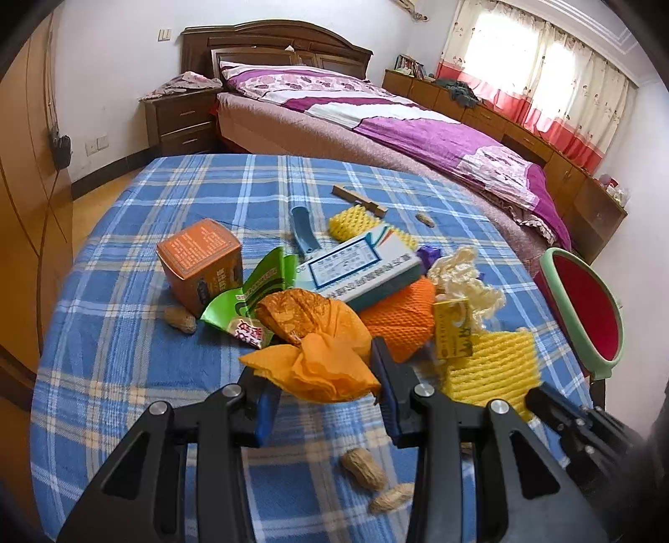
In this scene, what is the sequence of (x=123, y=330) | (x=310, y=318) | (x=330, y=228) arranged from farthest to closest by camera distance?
(x=330, y=228) → (x=123, y=330) → (x=310, y=318)

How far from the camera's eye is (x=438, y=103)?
2.391m

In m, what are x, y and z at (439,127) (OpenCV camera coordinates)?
(0.639, -0.882, 1.239)

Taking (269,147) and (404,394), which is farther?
(269,147)

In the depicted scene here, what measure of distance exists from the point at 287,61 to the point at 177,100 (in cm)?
103.9

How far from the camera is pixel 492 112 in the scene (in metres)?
2.041

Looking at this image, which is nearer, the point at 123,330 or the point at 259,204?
the point at 123,330

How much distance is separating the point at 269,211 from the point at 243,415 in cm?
23.3

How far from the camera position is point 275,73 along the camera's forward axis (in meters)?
1.337

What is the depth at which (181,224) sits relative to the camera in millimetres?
229

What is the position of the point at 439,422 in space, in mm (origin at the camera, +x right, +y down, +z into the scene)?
(32, 43, 62)

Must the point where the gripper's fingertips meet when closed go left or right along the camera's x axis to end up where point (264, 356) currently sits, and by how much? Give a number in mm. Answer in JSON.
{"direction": "left", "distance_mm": 24}

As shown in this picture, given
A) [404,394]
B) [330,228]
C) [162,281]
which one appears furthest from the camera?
[330,228]

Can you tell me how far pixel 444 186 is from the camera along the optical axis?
437 millimetres

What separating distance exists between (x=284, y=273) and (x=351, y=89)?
2.093m

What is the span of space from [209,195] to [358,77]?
2886 mm

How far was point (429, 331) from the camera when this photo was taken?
0.166 metres

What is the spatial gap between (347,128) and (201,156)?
2.422ft

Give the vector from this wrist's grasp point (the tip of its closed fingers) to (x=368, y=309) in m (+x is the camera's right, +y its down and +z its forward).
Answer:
(0.025, -0.012, 0.039)

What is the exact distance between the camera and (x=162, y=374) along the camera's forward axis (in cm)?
13.4

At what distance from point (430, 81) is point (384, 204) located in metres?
3.391

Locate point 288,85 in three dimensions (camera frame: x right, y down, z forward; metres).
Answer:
(-0.277, -1.215, 1.294)

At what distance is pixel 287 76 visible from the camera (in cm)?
137.3

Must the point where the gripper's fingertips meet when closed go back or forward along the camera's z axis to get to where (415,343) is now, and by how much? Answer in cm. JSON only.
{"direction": "forward", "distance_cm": 3.4}

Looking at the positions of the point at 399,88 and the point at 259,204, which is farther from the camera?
the point at 399,88

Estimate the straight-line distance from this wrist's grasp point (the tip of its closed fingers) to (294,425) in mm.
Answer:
59

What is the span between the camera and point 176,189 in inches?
10.56
